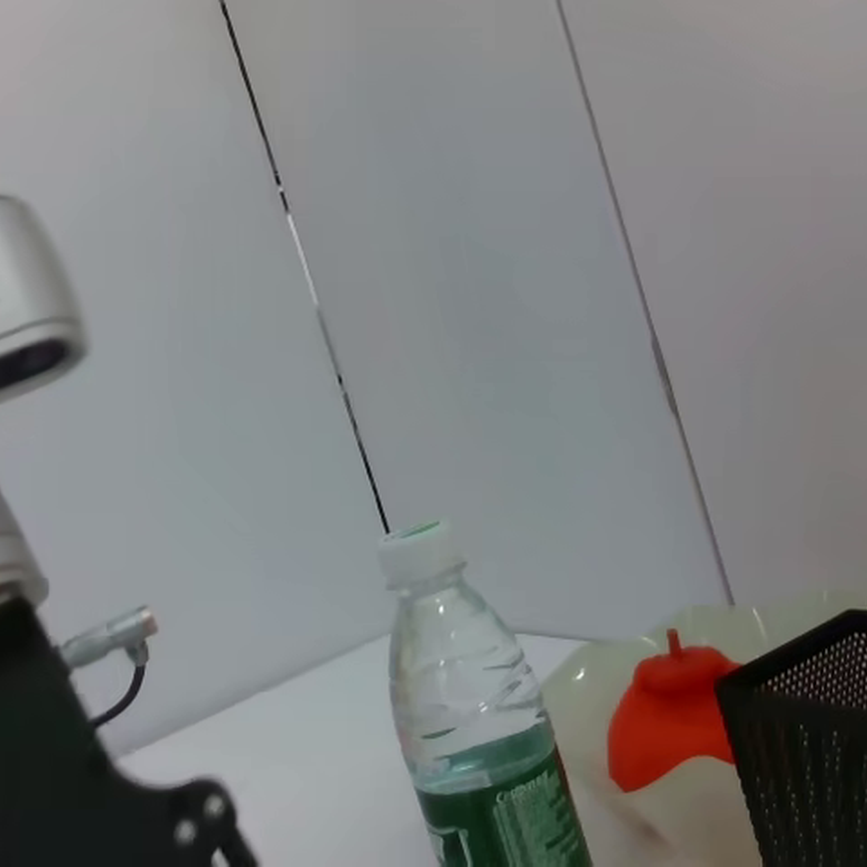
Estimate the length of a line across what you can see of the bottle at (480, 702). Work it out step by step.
Real size: about 5.8 cm
Edge pixels: (396, 727), (538, 686)
Apparent size = sqrt((538 - 396)^2 + (727 - 686)^2) = 148 px
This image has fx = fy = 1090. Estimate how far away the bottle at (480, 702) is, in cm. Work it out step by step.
Depth = focal length * real size / apparent size = 1090 * 5.8 / 148 = 42.7 cm
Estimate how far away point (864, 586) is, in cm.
59.4
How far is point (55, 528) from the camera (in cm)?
89.3
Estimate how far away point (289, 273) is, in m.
0.999
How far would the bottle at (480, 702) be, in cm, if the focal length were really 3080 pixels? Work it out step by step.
Depth = focal length * real size / apparent size = 3080 * 5.8 / 148 = 120.7 cm
